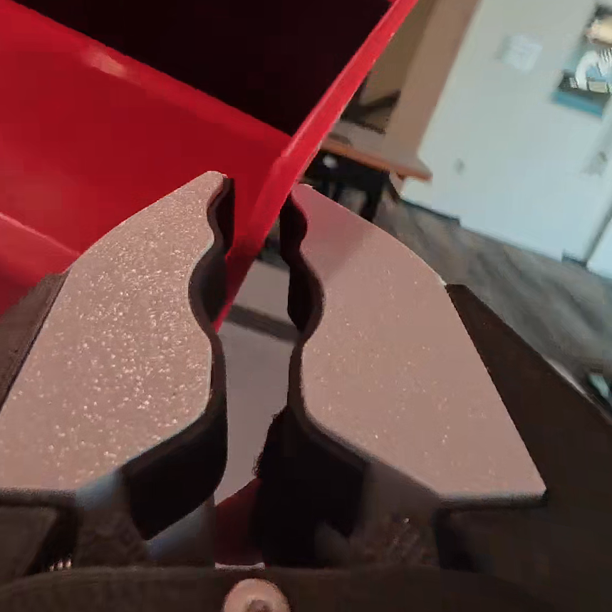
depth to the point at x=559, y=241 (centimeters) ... 506
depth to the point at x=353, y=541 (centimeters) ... 8
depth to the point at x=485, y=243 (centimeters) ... 476
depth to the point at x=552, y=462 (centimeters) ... 7
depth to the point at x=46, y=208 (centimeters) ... 20
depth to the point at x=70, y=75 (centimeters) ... 23
